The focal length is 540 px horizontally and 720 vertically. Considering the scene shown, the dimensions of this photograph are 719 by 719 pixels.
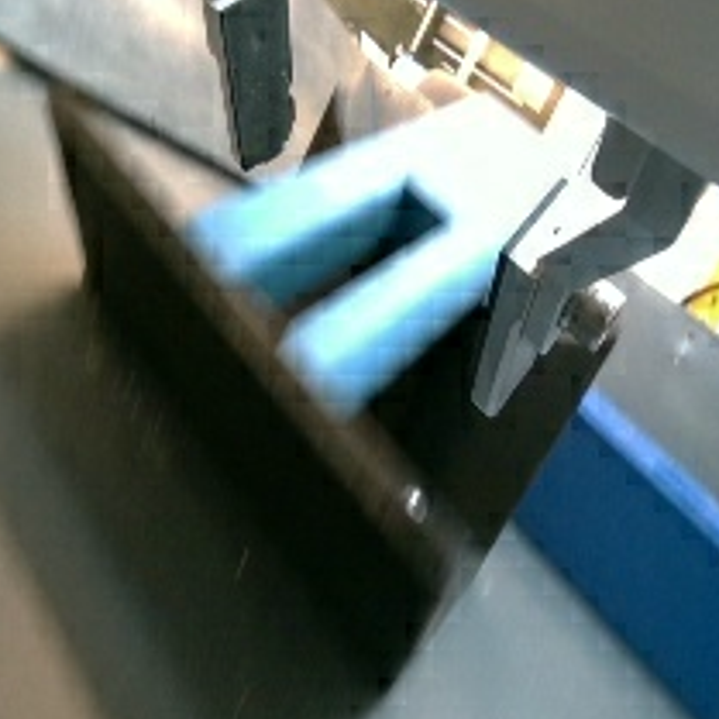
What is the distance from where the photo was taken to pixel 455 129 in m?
0.192

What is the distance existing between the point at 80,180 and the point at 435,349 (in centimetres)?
11.2

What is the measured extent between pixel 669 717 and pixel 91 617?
0.208m

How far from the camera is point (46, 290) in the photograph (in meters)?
0.136

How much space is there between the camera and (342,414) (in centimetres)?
9.1

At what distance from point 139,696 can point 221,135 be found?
35.4 cm

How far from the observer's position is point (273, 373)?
3.67 inches

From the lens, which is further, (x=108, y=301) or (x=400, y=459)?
(x=400, y=459)

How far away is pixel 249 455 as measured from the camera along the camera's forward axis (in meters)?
0.116

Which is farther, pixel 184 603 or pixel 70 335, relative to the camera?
pixel 70 335

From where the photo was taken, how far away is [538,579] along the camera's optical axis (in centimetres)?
21.6

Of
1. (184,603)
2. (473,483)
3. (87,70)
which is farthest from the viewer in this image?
(87,70)

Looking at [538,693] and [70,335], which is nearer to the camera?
[70,335]

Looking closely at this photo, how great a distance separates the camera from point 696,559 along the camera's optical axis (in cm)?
21.2

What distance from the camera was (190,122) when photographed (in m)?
0.358

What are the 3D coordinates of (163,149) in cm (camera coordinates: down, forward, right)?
(-9.9, 33.1, -12.4)

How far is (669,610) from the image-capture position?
8.48 inches

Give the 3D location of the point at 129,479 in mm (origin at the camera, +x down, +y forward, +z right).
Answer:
(18, 108, -47)

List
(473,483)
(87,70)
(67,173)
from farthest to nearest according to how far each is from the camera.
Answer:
(87,70) > (473,483) > (67,173)

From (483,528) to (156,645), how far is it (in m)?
0.116

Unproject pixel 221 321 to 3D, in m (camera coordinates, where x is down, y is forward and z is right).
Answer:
(-0.005, 0.101, -0.026)

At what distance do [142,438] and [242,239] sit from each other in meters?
0.042
